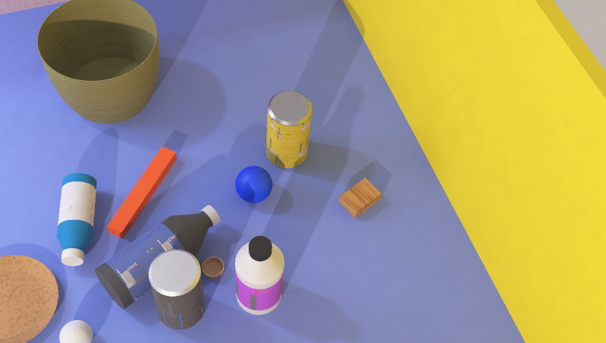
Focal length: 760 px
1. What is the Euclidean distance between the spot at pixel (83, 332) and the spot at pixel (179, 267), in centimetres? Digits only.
16.3
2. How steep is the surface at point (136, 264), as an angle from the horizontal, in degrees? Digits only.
14
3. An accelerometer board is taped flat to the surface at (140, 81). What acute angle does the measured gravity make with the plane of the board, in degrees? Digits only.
3
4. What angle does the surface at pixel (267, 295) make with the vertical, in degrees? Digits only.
0
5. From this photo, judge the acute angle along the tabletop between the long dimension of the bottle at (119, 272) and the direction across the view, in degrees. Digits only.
43
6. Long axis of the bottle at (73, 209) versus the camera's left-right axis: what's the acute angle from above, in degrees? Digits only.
86
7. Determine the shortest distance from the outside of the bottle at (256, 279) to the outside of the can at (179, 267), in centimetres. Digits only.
4.5
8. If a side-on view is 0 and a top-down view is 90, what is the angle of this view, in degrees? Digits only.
57
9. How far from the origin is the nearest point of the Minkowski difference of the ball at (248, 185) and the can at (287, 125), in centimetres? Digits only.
3.3
